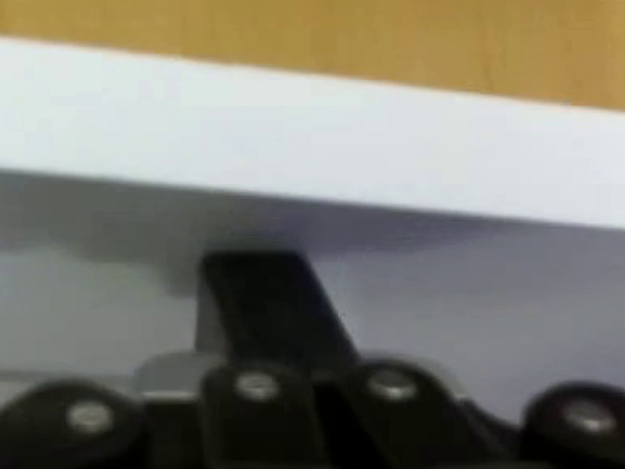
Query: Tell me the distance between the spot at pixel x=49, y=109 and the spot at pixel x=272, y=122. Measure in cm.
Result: 2.8 cm
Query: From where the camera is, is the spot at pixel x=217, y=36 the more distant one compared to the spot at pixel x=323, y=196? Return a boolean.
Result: true
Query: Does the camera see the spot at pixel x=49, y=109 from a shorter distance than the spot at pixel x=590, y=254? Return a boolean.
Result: true
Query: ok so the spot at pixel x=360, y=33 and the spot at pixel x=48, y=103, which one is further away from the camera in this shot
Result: the spot at pixel x=360, y=33
